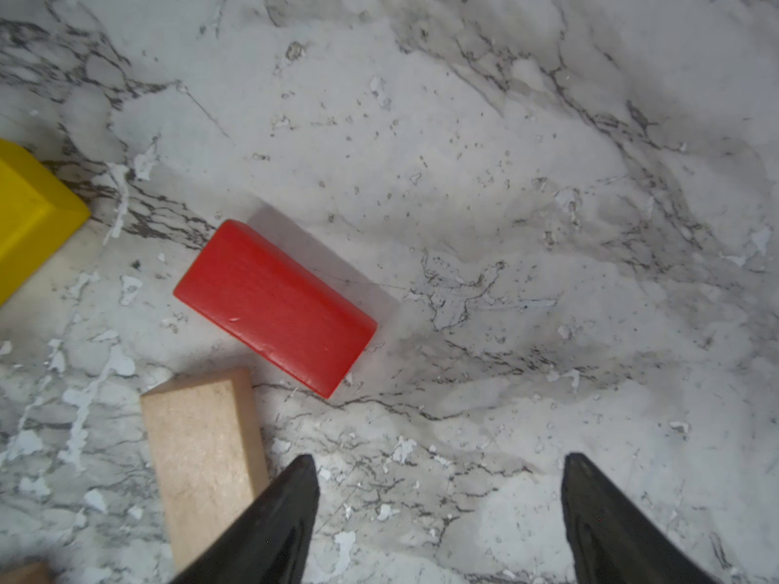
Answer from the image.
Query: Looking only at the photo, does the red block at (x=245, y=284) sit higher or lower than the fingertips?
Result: The red block at (x=245, y=284) is higher in the photo.
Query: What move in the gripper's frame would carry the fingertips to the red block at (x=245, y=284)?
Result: Go 2.4 in left, 1.6 in up and 1.3 in forward.
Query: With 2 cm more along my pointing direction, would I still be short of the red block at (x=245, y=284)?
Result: yes
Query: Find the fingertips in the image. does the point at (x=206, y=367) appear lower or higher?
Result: The point at (x=206, y=367) is higher in the image.
